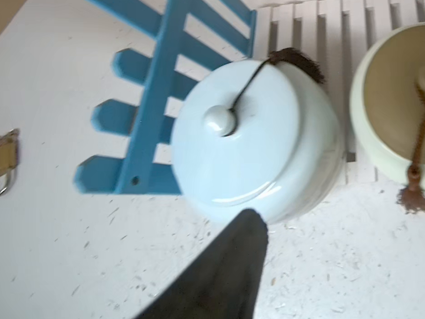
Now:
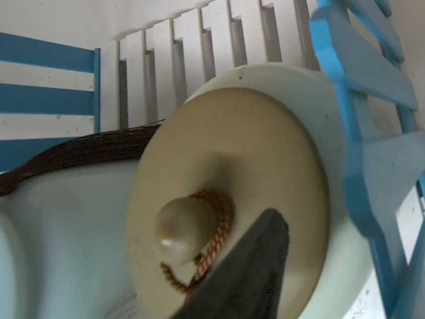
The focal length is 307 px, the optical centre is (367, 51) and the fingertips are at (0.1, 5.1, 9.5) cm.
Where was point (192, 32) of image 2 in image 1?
[334, 11]
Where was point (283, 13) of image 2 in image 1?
[407, 10]
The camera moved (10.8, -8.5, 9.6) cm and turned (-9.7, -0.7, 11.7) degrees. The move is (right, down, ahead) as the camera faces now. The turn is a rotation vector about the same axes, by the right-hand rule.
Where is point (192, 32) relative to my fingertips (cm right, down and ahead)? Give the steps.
In image 1: (334, 11)
Lens distortion: small
Without the rotation = (334, 11) rotated by (9.7, 0.7, -11.7) degrees = (324, -36)
Disparity in x = 324 - 192 = 132 px
Pixels from centre = 324 - 367 = -43 px
Depth = (focal length * move right - pixels from centre * move ahead) / disparity = (307 * 10.8 - (-43) * 9.6) / 132 = (3315.6 - (-412.8)) / 132 = 3728.4 / 132 = 28.2 cm
Right of the camera = (x - centre x) * depth / focal length = (192 - 367) * 28.2 / 307 = -16.1 cm
Down from the camera = (y - centre y) * depth / focal length = (32 - 51) * 28.2 / 307 = -1.7 cm
From the fingertips = (right, down, depth) - fingertips = (-16.1, -1.7, 28.2) - (0.1, 5.1, 9.5) = (-16.2, -6.8, 18.7) cm
If I closed now, would that point be between the fingertips? no
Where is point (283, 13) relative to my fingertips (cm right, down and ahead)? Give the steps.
In image 1: (407, 10)
Lens distortion: small
Without the rotation = (407, 10) rotated by (9.7, 0.7, -11.7) degrees = (398, -53)
Disparity in x = 398 - 283 = 115 px
Pixels from centre = 398 - 367 = 31 px
Depth = (focal length * move right - pixels from centre * move ahead) / disparity = (307 * 10.8 - 31 * 9.6) / 115 = (3315.6 - 297.6) / 115 = 3018 / 115 = 26.2 cm
Right of the camera: about -7.2 cm
Down from the camera: about -3.1 cm
From the fingertips = (right, down, depth) - fingertips = (-7.2, -3.1, 26.2) - (0.1, 5.1, 9.5) = (-7.3, -8.2, 16.7) cm
If I closed now, would that point be between the fingertips? no
